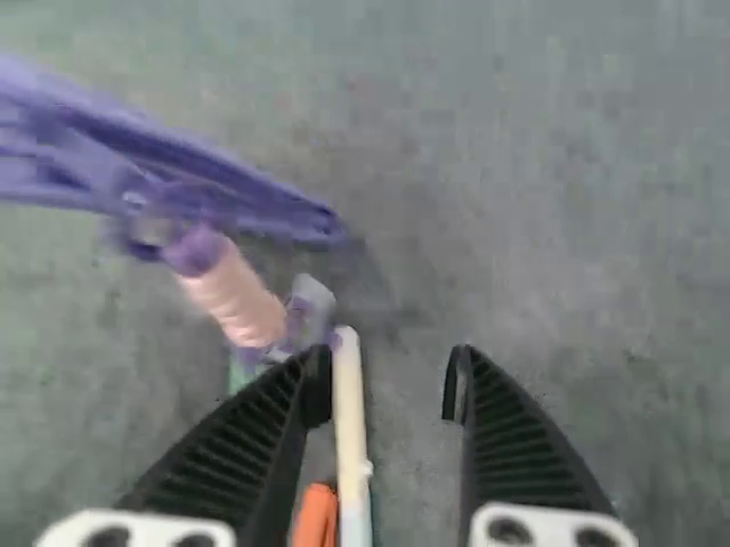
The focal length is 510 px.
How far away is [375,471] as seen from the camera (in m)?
0.228

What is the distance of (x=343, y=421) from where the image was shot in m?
0.230

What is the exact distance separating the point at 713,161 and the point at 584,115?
0.242 ft

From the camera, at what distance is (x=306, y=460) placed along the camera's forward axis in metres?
0.232

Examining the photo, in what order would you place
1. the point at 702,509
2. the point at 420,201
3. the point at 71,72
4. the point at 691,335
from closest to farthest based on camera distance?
the point at 702,509 < the point at 691,335 < the point at 420,201 < the point at 71,72

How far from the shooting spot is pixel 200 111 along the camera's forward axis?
13.10 inches

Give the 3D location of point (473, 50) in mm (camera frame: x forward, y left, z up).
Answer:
(340, -64, 148)

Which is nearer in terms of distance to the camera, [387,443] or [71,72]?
[387,443]

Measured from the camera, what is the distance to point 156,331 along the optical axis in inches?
10.38

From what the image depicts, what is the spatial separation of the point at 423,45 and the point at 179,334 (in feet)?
0.795

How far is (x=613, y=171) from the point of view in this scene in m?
0.288

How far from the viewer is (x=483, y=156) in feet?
0.983

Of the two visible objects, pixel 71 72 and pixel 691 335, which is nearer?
pixel 691 335

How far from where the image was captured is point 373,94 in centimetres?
32.9

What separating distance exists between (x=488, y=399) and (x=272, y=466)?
4.5 centimetres

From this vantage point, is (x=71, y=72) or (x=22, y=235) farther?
(x=71, y=72)

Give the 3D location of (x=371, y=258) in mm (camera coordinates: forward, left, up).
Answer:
(275, 3, 9)

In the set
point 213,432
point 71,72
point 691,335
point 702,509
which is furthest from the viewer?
point 71,72

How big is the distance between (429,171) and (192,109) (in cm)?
16.1

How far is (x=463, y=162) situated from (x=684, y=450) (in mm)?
181

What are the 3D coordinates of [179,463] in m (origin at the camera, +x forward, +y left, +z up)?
(0.086, 0.033, -0.031)

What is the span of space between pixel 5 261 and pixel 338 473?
8.81 inches

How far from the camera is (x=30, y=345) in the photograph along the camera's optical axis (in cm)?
26.5
